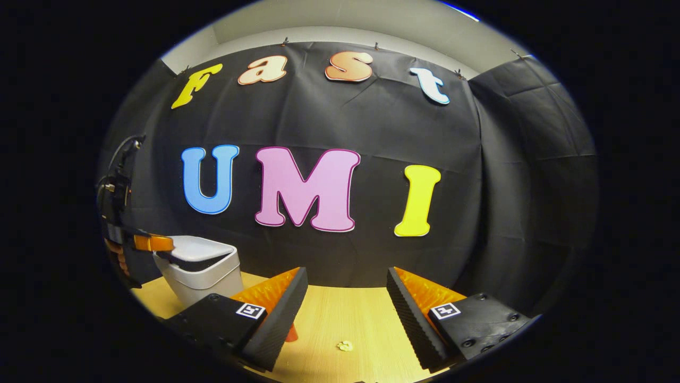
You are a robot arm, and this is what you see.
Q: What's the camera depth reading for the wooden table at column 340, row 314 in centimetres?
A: 43.9 cm
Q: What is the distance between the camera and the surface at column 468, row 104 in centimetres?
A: 59.2 cm
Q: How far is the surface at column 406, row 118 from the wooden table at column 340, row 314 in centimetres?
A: 84.0 cm
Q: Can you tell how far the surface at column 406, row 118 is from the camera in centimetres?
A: 56.2 cm
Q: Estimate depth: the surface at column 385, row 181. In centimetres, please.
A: 56.9 cm
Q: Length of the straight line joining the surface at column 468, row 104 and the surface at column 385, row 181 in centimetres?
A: 74.2 cm
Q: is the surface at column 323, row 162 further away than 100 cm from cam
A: no
